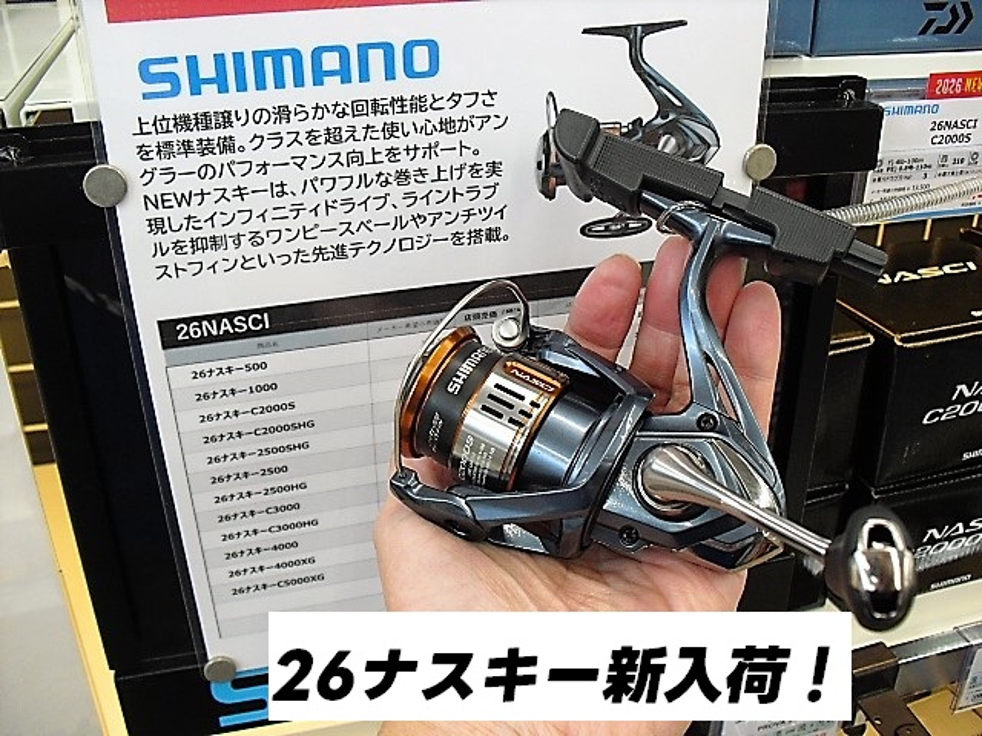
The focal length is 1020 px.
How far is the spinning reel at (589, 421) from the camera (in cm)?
27.2
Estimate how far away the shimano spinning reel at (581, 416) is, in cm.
27.2
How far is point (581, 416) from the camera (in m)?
0.22
